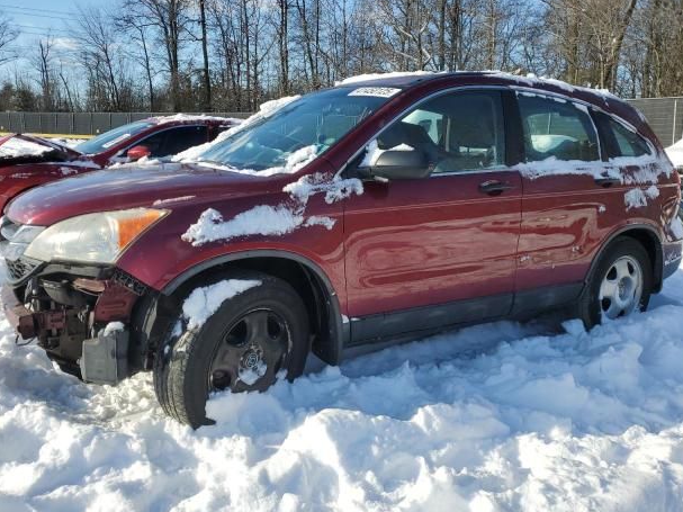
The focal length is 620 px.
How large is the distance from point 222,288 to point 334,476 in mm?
1001

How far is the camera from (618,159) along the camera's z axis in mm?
4529

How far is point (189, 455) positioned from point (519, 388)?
1824 millimetres

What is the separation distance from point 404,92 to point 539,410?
6.32 ft

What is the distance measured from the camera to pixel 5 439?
287cm

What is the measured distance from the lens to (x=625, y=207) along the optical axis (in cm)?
449

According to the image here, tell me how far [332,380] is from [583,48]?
28.1 metres

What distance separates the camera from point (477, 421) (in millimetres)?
3088

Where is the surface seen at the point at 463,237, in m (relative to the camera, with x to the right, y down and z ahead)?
(0.72, -0.11, 3.71)

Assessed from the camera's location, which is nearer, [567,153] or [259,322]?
[259,322]

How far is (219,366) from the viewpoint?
3062mm

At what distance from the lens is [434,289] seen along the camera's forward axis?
3673 mm

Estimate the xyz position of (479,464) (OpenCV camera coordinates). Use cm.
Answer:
(62, 93, 279)

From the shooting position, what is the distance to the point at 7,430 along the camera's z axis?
9.58ft

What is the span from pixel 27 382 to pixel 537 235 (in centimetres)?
321

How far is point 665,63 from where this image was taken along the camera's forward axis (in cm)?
2563

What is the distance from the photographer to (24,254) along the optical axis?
2.97m

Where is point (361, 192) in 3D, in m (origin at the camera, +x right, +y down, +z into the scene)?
(0.11, -0.34, 3.32)

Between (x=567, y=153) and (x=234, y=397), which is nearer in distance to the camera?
(x=234, y=397)

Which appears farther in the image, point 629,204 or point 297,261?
point 629,204

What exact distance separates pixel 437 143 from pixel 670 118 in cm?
1645

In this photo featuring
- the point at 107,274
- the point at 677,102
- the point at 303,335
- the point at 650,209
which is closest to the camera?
the point at 107,274

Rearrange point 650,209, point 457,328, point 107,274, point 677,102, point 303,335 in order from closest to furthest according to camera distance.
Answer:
1. point 107,274
2. point 303,335
3. point 457,328
4. point 650,209
5. point 677,102
